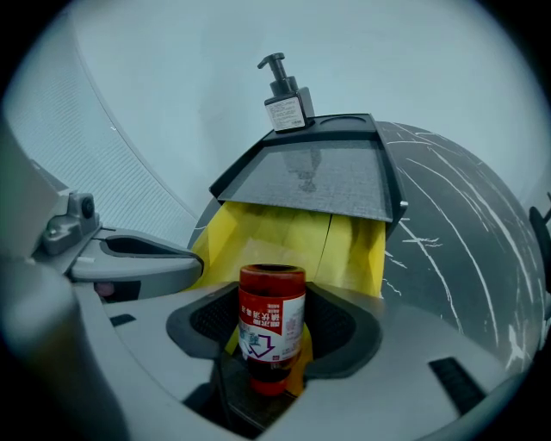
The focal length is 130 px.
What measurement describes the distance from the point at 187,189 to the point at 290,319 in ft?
2.945

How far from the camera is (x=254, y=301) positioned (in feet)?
0.224

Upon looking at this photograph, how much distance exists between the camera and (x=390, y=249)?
11.5 cm

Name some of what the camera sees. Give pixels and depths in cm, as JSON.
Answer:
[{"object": "small red bottle", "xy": [271, 332], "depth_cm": 6.3}]

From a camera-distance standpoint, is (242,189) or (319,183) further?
(242,189)

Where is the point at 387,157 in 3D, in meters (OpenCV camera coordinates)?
(0.108, -0.060, 0.095)

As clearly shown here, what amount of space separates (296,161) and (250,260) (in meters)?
0.143

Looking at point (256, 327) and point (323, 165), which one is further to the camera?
point (323, 165)

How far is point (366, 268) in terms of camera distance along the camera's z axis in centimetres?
11.0

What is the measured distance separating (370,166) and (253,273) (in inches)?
5.91

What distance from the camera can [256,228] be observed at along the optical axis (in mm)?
188

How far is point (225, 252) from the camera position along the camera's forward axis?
18.1 centimetres

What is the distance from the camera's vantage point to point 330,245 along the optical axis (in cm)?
13.8

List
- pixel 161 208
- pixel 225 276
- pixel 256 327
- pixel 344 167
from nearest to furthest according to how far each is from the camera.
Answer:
1. pixel 256 327
2. pixel 344 167
3. pixel 225 276
4. pixel 161 208

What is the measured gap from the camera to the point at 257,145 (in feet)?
0.728

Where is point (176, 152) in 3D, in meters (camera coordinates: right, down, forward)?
(-0.527, -0.352, 0.540)

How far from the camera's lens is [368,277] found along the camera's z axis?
10.4 cm

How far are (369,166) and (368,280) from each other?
11.6cm
